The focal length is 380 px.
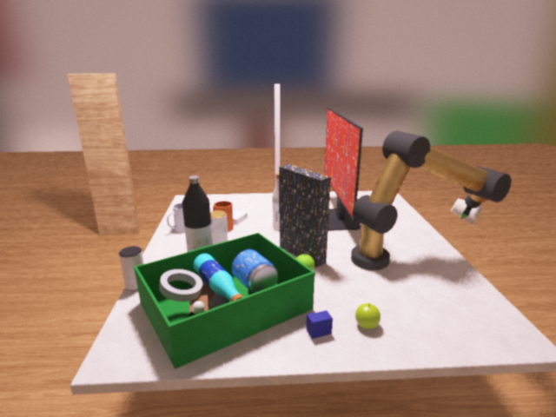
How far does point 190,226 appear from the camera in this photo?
119.4cm

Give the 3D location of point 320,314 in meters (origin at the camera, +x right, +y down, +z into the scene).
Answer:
(0.107, 0.270, 0.963)

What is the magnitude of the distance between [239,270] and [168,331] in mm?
238

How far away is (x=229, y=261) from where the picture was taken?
4.004 ft

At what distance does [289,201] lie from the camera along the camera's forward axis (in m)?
1.298

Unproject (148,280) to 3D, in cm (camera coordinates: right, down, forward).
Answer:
(-36.8, 20.5, 108.3)

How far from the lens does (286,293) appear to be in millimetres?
985

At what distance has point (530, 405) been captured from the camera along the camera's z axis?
1.501 meters

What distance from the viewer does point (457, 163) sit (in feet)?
4.026

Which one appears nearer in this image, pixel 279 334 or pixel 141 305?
pixel 279 334

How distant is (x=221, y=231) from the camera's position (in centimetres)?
139.1

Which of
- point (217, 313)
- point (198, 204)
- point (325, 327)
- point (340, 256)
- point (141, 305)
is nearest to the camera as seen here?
point (217, 313)

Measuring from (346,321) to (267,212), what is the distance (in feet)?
2.608

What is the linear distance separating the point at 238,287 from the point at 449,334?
23.52 inches

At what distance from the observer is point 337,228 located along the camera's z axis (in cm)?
154.0

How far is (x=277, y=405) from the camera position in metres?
1.505

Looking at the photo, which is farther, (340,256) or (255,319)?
(340,256)

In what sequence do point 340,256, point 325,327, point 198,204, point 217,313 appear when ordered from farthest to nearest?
point 340,256
point 198,204
point 325,327
point 217,313

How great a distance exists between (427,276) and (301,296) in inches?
18.31

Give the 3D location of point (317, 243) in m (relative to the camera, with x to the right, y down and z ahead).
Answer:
(0.129, 0.115, 1.238)

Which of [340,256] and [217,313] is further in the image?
[340,256]

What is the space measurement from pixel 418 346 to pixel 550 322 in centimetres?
150.3

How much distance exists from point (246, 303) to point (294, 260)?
0.224 meters
